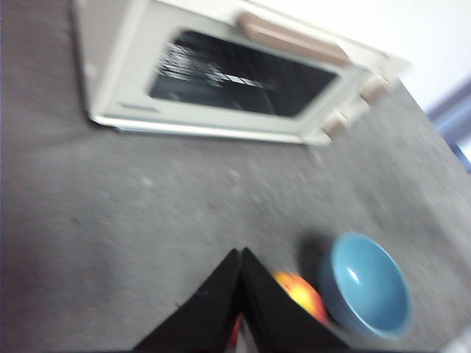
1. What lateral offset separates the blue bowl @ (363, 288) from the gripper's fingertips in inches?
right: 6.4 inches
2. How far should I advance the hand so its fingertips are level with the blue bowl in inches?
10.4 inches
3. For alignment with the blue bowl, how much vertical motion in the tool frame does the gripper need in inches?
down: 8.9 inches
